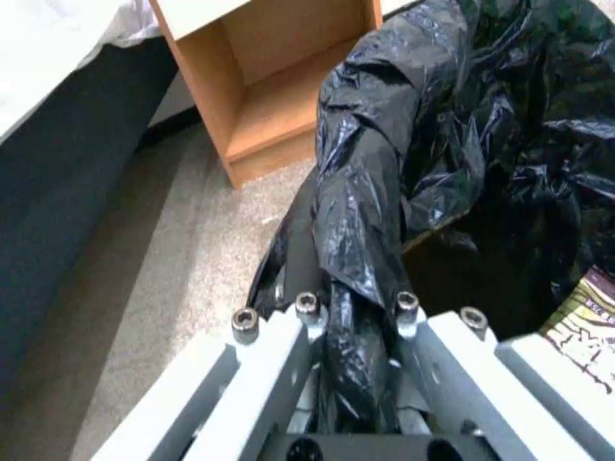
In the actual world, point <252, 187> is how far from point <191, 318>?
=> 0.273 m.
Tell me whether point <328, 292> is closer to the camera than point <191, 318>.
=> Yes.
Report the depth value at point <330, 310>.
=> 0.096 m.
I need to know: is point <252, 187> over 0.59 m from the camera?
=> Yes.
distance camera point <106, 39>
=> 0.522 m.
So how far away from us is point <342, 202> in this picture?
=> 0.106 m.
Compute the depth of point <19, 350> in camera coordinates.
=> 0.350 m.
